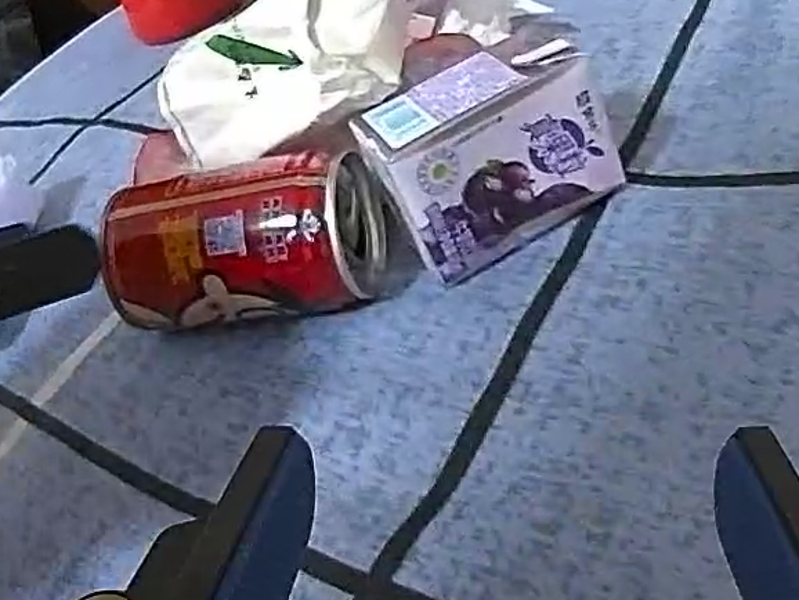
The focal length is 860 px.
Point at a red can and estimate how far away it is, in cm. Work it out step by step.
Location: (288, 231)
Edges: (231, 167), (256, 316)
Apparent size = √((256 - 231)² + (316 - 167)²) = 151 px
True size ≈ 4.7 cm
Distance from the camera = focal length · true size / apparent size = 860 · 4.7 / 151 = 26.8 cm
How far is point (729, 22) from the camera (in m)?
0.357
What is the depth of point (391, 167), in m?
0.241
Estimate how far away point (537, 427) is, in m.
0.216
